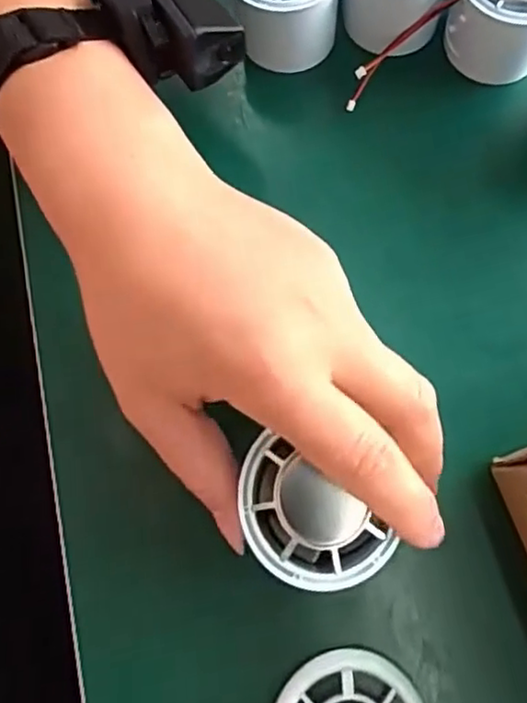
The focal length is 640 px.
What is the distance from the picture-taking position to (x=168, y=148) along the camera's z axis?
22.6 cm

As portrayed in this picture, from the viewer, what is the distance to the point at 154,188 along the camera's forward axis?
21.5cm

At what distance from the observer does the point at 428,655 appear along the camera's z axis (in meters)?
0.264

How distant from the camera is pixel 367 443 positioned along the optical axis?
7.73 inches

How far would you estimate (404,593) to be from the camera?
10.58 inches

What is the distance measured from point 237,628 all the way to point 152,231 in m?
0.160

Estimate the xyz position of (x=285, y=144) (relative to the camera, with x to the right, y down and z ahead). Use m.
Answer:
(0.013, -0.114, 0.328)

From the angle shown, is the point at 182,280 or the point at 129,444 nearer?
the point at 182,280

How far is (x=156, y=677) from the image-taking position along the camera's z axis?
0.891 ft

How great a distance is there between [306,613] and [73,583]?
9.2 centimetres

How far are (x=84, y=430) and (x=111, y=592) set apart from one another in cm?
6.3

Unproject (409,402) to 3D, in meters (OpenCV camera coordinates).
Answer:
(0.048, 0.013, 0.211)

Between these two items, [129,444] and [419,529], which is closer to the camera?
[419,529]

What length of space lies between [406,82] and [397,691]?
0.874ft

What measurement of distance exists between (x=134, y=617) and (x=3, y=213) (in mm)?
793

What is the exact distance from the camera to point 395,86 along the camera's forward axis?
1.022 ft

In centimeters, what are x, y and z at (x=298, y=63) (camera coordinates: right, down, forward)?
(1.8, -14.8, 30.0)

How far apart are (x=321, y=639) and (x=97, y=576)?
3.58 inches

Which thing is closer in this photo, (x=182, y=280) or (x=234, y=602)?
(x=182, y=280)

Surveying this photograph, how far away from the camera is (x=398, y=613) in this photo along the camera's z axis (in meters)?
0.267

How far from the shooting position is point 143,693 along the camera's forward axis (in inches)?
10.60
